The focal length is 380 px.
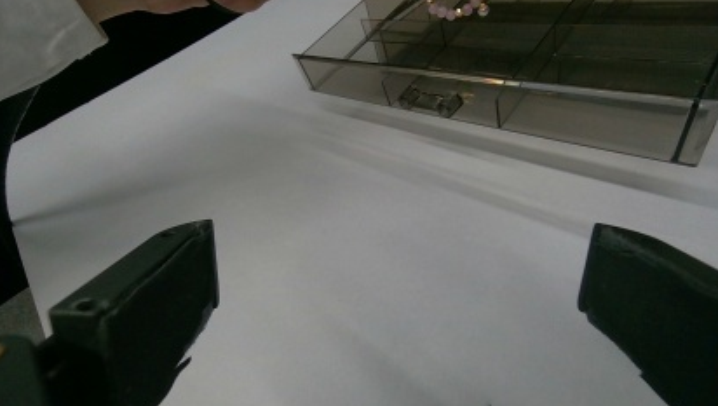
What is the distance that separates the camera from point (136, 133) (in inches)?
15.88

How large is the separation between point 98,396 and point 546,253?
164mm

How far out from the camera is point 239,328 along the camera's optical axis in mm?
188

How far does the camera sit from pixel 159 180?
1.039 feet

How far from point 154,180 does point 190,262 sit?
0.927 ft

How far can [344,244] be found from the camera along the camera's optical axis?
0.206m

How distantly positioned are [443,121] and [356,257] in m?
0.118

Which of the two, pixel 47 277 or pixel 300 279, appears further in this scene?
pixel 47 277

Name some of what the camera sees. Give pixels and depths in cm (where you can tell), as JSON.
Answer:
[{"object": "clear handle", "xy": [429, 101]}, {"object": "drawer", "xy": [513, 103], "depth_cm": 18.2}]

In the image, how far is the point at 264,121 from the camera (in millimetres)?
336

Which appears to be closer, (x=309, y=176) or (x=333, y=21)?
(x=309, y=176)

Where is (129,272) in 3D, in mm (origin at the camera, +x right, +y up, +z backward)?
(-39, -12, -64)

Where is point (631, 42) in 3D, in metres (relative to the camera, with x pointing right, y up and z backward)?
(0.148, 0.087, -0.204)

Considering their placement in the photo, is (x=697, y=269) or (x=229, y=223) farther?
(x=229, y=223)

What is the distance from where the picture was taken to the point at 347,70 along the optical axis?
23.9cm

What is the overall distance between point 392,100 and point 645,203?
139 millimetres

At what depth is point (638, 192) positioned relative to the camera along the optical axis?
0.173 metres

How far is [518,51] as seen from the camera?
0.803 ft
